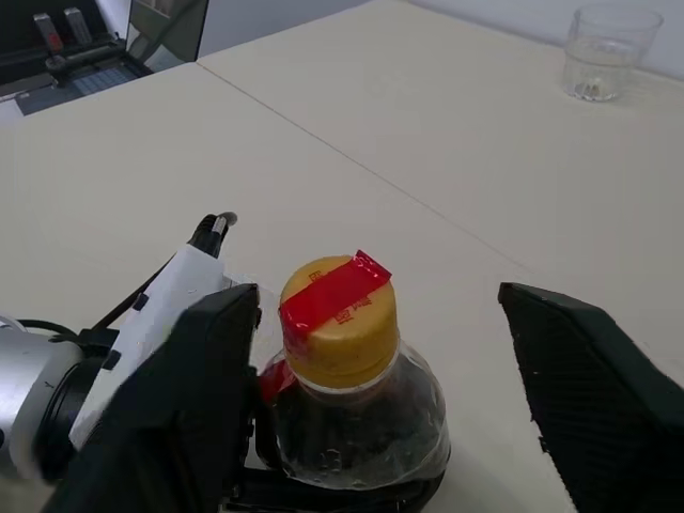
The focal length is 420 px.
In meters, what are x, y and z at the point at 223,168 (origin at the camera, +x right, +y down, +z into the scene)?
(-0.110, -0.086, 0.427)

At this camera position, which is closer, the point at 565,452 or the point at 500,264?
the point at 565,452

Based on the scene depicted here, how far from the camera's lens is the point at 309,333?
0.087m

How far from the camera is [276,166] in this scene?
16.73 inches

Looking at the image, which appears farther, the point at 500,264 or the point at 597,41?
the point at 597,41

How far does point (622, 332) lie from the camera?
71 mm

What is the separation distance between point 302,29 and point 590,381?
72.7 centimetres

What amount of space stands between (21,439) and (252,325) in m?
0.115

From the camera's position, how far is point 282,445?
0.120 metres

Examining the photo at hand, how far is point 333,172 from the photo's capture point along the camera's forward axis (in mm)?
411

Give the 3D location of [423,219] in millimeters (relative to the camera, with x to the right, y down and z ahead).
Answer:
(77, -29, 358)

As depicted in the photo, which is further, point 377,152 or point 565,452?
point 377,152

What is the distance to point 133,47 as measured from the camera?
0.912 metres

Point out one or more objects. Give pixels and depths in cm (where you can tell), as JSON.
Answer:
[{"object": "yellow cap", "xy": [340, 321], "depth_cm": 8.8}, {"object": "bottle", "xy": [358, 412]}]

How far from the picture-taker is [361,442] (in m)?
0.111

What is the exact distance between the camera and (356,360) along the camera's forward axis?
0.089 metres

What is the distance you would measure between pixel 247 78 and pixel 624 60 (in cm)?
45.2
